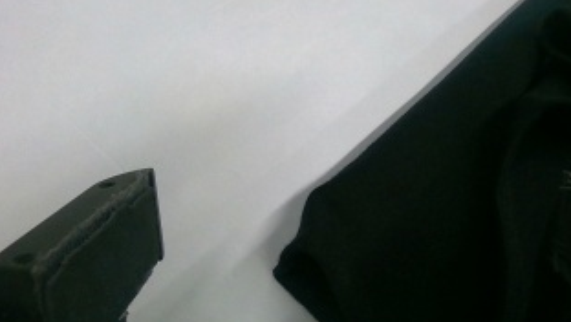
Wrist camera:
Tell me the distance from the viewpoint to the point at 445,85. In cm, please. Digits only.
16.8
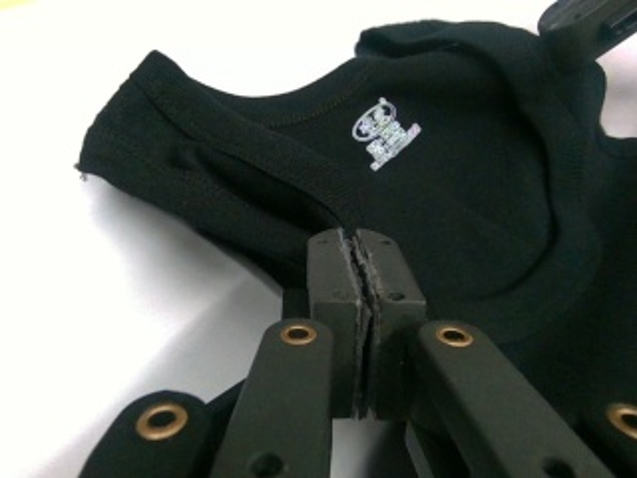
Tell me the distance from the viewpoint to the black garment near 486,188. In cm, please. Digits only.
18.8
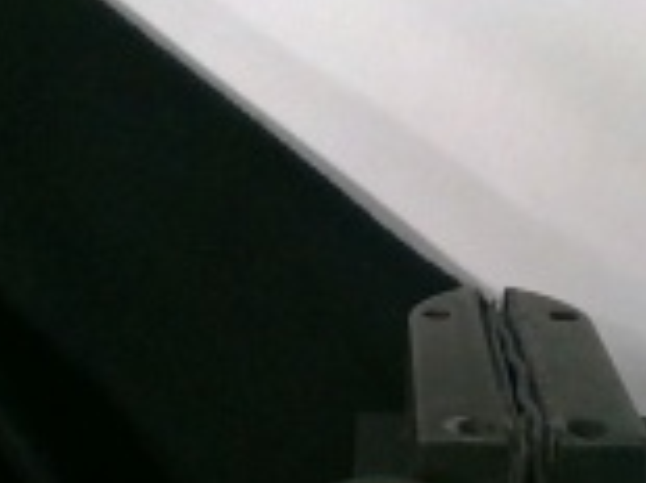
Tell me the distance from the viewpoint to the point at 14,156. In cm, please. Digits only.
14.8
